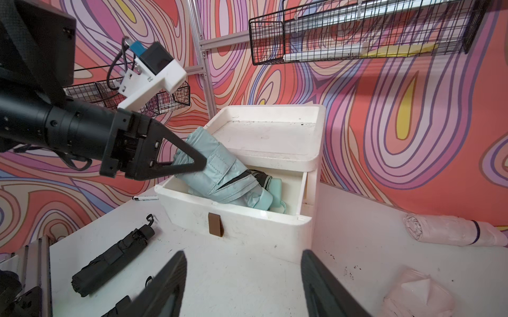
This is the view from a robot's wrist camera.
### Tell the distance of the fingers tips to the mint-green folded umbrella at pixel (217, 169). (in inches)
6.4in

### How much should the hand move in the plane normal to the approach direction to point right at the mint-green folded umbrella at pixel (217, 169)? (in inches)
left 1.6in; down 1.5in

